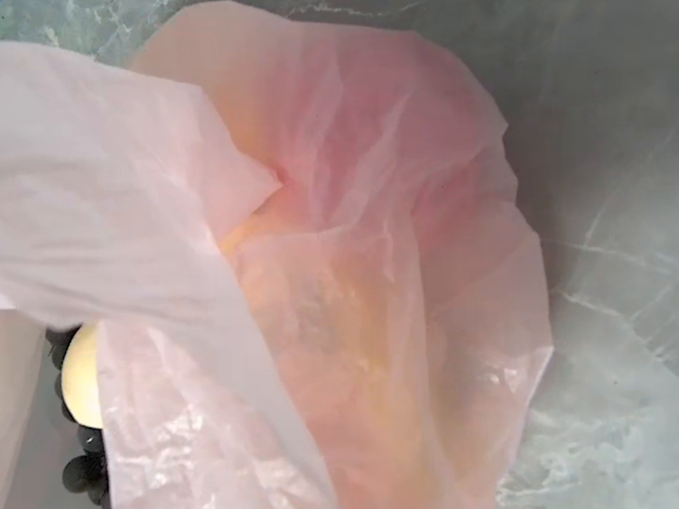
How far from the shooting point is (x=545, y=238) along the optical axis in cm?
20.1

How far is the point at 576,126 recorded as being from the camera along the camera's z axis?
191 millimetres

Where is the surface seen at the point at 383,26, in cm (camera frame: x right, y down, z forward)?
(1.8, -8.5, 23.6)

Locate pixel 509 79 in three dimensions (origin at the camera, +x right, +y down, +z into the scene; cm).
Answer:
(5.9, -5.7, 20.5)

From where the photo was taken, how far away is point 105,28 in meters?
0.38

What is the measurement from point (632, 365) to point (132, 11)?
31.9 cm

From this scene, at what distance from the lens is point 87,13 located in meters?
0.39

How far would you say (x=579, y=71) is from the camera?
18.9 cm

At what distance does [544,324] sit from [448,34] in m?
0.10

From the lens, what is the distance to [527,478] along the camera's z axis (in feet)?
0.69

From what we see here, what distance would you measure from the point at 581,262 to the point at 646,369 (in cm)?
3.5

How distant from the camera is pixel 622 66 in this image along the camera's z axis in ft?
0.59

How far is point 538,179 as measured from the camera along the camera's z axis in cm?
20.0

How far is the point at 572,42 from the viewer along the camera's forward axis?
19.0 cm

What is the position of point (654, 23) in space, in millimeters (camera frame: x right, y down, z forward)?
(92, -64, 174)
